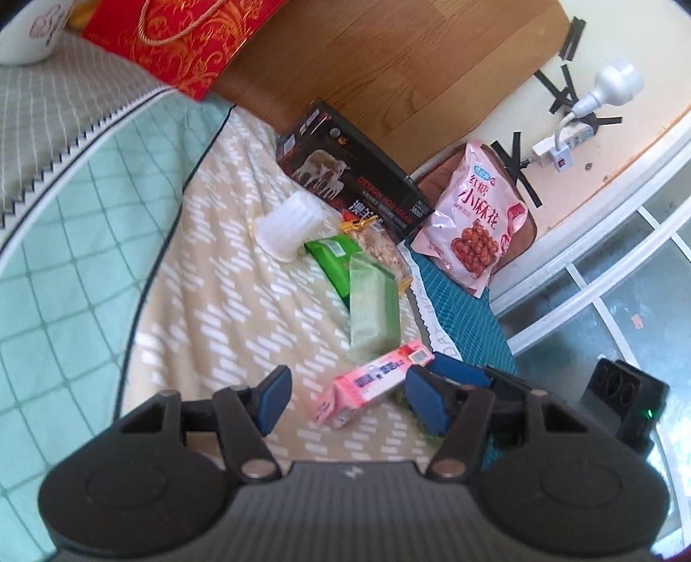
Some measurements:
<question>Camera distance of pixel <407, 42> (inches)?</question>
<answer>The camera is 14 in from pixel <407, 42>.</answer>
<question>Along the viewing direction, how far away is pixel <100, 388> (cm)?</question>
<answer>It's roughly 9 cm from the lens.</answer>
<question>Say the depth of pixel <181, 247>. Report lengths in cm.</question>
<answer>Around 16 cm.</answer>
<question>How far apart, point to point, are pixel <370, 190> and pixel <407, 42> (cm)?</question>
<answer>Around 25 cm, point to point.</answer>
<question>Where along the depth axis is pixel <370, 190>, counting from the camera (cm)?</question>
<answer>The depth is 37 cm.</answer>
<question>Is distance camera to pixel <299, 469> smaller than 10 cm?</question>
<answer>Yes.</answer>
